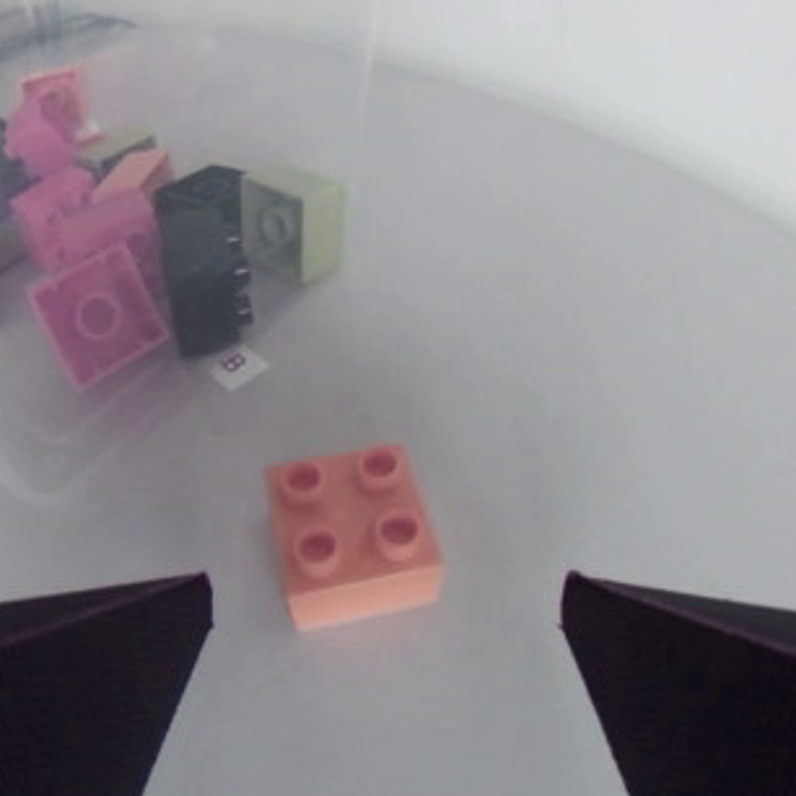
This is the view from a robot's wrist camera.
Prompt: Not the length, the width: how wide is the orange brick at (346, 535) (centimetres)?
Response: 3.1

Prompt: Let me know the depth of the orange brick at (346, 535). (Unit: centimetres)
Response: 11.7

